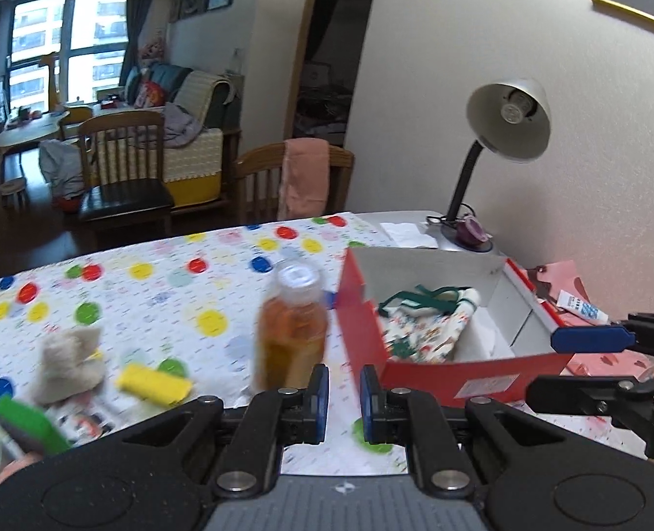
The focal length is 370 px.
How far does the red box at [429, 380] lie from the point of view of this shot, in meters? About 0.345 meters
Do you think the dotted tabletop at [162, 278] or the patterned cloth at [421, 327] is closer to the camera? The patterned cloth
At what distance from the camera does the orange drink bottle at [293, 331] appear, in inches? About 11.4 inches
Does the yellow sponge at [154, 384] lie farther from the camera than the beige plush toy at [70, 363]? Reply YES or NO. YES
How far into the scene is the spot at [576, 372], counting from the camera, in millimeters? About 472 millimeters
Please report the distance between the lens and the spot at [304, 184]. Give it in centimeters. About 121.2 centimeters
